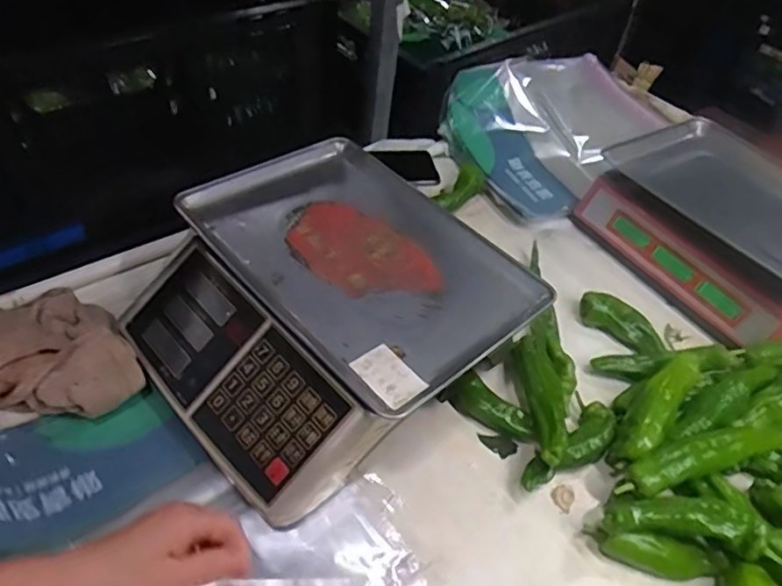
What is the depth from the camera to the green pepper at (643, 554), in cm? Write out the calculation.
Edge pixels: (583, 530), (719, 557)
Actual size parallel to the image plane ≈ 12.0 cm
Size in pixels = √((719 − 583)² + (557 − 530)²) = 139 px
Focal length ≈ 600 px
Distance = focal length × actual size ÷ size in pixels = 600 × 12.0 ÷ 139 = 51.8 cm
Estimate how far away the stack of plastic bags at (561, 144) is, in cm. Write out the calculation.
Edge pixels: (460, 71), (589, 186)
Actual size parallel to the image plane ≈ 27.4 cm
Size in pixels = √((589 − 460)² + (186 − 71)²) = 173 px
Distance = focal length × actual size ÷ size in pixels = 600 × 27.4 ÷ 173 = 95.0 cm
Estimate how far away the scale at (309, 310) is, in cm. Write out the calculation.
Edge pixels: (195, 438), (454, 215)
Actual size parallel to the image plane ≈ 34.9 cm
Size in pixels = √((454 − 195)² + (438 − 215)²) = 342 px
Distance = focal length × actual size ÷ size in pixels = 600 × 34.9 ÷ 342 = 61.2 cm
